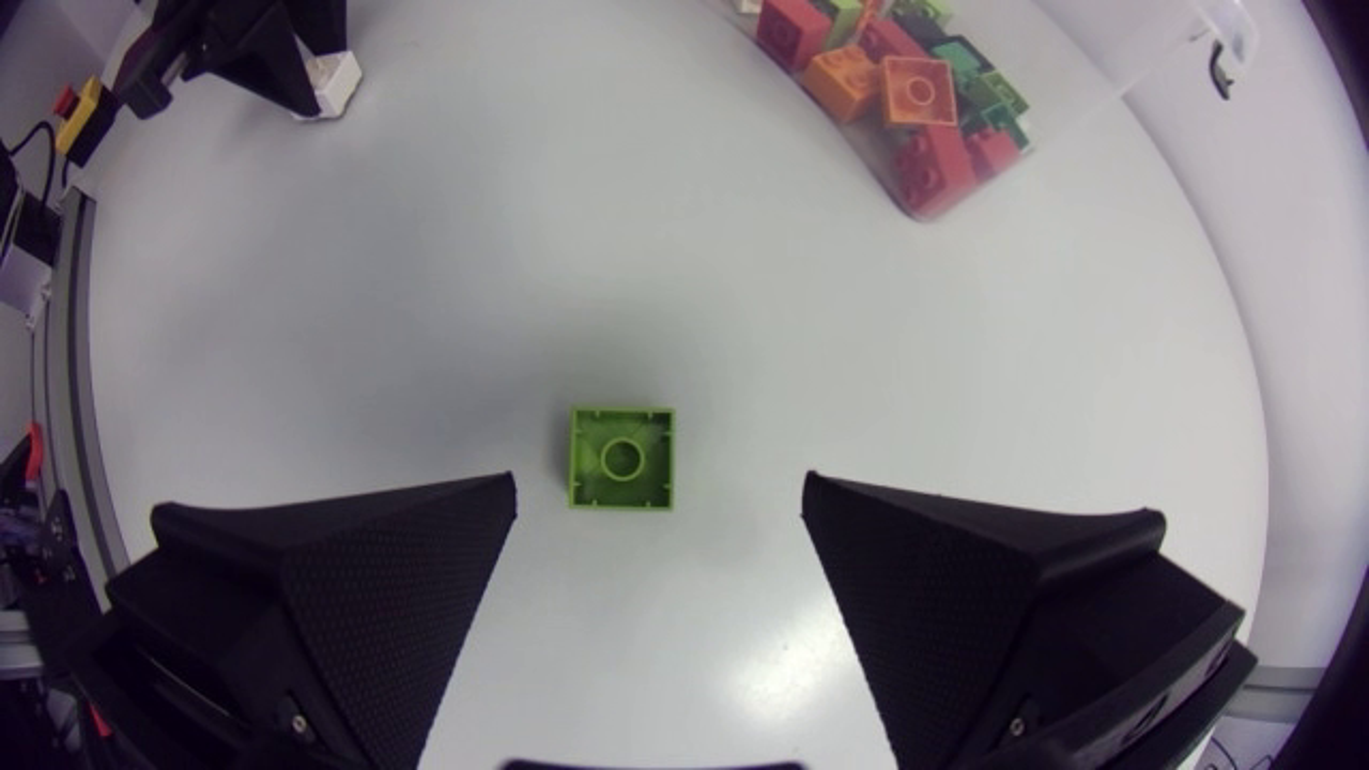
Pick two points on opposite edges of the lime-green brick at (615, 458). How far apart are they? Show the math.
True size ~ 3.3 cm
Edge pixels: (567, 458), (672, 458)
Size in pixels = 672 - 567 = 105 px
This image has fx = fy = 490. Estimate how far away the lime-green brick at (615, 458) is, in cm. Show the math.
Depth = focal length * true size / size in pixels = 490 * 3.3 / 105 = 15.4 cm
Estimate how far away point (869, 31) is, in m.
0.147
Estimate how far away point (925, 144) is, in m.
0.162
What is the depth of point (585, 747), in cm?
13.8
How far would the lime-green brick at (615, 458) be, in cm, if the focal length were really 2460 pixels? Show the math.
Depth = focal length * true size / size in pixels = 2460 * 3.3 / 105 = 77.3 cm
